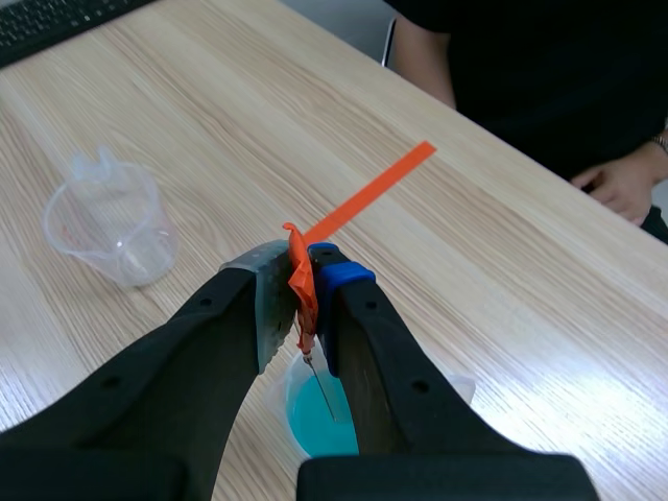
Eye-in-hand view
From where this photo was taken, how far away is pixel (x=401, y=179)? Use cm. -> 45.3
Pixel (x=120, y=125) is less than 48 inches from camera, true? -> Yes
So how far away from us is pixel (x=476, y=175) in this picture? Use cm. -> 45.1
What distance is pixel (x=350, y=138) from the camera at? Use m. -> 0.485
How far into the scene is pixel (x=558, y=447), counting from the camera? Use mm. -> 318
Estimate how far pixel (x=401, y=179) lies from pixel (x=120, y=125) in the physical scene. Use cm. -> 35.6
